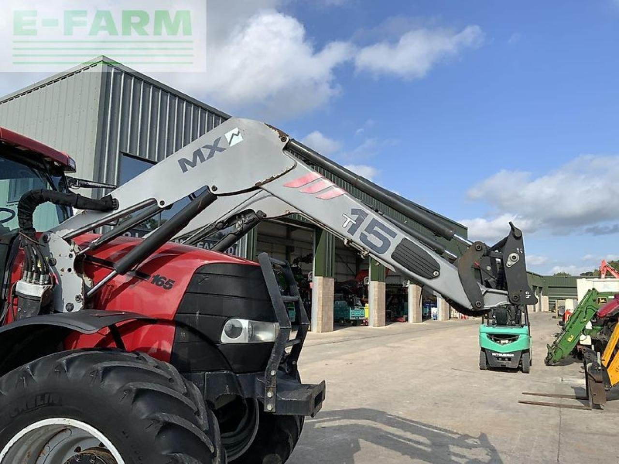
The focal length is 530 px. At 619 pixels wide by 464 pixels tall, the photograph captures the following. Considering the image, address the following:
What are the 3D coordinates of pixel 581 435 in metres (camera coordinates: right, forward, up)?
(3.35, 6.49, -2.51)

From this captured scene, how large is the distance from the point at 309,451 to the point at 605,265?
17136mm

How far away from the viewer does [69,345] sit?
336cm

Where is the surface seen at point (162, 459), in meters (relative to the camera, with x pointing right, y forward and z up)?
(-0.69, 2.48, -1.07)

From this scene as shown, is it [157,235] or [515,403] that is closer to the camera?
[157,235]

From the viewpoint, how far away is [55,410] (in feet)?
8.60

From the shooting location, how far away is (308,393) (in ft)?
10.6

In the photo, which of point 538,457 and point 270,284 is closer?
point 270,284

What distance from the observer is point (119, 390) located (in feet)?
8.43

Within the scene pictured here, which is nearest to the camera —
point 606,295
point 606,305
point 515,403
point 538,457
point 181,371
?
point 181,371

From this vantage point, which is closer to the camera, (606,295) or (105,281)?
(105,281)

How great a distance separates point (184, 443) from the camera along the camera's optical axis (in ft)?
8.31

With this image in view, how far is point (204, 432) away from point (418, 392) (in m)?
6.98

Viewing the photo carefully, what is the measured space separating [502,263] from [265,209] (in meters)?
1.91

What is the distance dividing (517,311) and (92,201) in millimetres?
3012

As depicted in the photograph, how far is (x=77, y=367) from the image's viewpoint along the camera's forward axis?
105 inches

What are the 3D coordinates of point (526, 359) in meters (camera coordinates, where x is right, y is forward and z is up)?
(4.76, 11.53, -2.80)

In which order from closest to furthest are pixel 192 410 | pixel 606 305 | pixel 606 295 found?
1. pixel 192 410
2. pixel 606 305
3. pixel 606 295

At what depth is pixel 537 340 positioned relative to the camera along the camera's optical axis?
20609mm

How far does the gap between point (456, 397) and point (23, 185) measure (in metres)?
7.33

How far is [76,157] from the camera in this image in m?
11.6

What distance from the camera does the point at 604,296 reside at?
15023 millimetres

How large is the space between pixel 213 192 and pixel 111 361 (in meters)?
1.32
